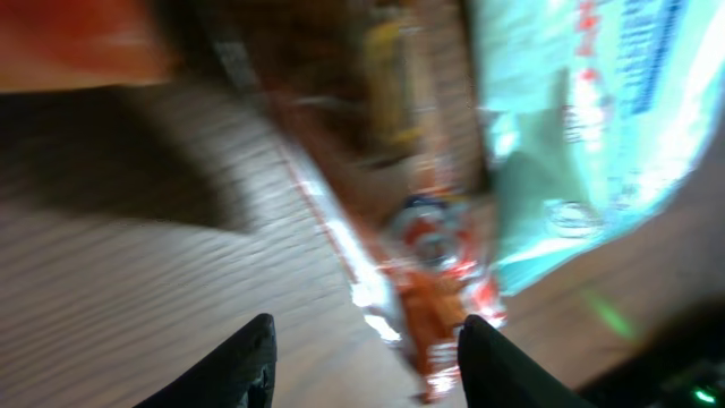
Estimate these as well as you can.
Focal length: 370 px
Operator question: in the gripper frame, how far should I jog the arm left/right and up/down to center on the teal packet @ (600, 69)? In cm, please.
6.0 cm to the right and 6.2 cm up
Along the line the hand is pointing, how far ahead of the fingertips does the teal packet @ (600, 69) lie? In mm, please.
roughly 26 mm
